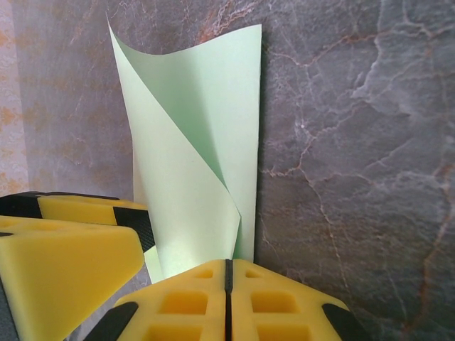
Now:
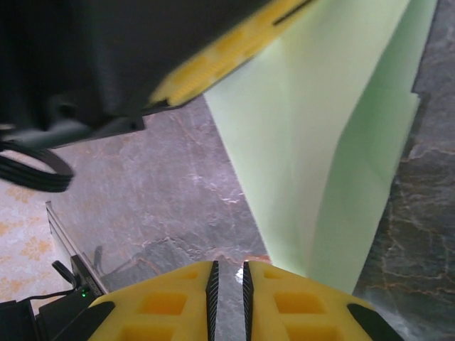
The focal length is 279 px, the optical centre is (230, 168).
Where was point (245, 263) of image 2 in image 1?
on the gripper
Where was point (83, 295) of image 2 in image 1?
out of view
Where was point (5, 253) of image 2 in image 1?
out of view
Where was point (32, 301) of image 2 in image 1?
out of view
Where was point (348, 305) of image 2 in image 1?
on the gripper
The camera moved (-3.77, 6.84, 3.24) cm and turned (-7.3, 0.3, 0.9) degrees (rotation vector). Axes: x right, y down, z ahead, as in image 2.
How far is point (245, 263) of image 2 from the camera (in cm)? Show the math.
In image 1: it moves with the camera, so can't triangulate
Depth ~ 9.1 cm
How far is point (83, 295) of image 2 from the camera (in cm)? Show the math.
In image 1: out of view, so can't triangulate
Depth ~ 37.3 cm
